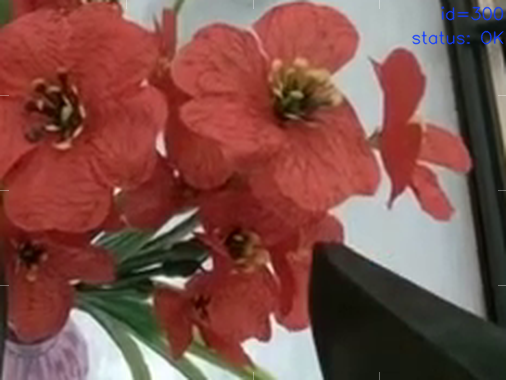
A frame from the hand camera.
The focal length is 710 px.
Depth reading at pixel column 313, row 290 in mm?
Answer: 109
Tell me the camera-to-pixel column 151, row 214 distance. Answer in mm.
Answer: 135
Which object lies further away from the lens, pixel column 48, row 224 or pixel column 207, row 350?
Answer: pixel column 207, row 350
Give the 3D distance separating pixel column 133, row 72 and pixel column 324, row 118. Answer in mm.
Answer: 31
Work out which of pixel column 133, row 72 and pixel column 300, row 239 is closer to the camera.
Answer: pixel column 133, row 72
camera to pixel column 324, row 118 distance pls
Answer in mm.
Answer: 115
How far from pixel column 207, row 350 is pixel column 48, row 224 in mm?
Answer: 67
